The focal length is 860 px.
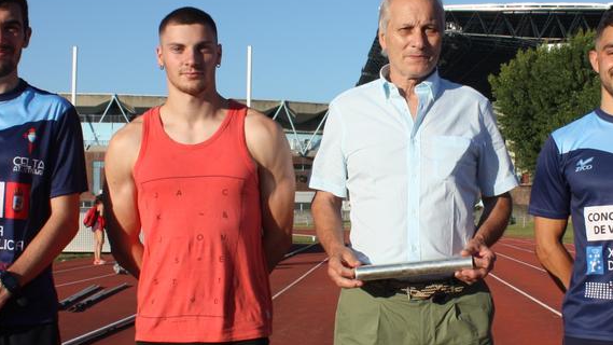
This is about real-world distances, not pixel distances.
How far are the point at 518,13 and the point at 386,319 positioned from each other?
198ft

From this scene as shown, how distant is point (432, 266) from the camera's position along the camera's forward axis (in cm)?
262

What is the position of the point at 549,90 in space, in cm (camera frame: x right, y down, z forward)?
(1168, -396, 4047)

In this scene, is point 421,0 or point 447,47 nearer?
point 421,0

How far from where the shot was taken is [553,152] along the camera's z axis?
296cm

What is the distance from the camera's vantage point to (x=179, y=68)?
297cm

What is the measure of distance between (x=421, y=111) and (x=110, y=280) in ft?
50.5

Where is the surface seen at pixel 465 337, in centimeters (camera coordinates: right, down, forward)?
(52, 54, 274)

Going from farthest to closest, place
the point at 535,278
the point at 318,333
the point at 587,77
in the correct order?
1. the point at 587,77
2. the point at 535,278
3. the point at 318,333

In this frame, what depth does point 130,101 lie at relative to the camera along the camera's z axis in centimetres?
5603

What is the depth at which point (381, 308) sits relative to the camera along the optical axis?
2.79 meters

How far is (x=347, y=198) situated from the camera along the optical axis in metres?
3.01

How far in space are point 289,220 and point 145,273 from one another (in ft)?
1.71

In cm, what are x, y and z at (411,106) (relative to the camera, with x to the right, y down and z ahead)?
(36, -23, 296)

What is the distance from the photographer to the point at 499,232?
9.56ft

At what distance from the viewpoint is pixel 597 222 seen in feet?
9.27

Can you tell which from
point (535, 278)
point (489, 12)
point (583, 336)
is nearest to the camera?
point (583, 336)

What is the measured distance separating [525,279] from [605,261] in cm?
1478

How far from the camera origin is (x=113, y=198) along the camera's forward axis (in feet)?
10.1

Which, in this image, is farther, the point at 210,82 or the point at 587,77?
the point at 587,77

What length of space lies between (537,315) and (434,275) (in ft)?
30.7

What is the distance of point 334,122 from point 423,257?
59cm

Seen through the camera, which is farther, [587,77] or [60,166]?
[587,77]
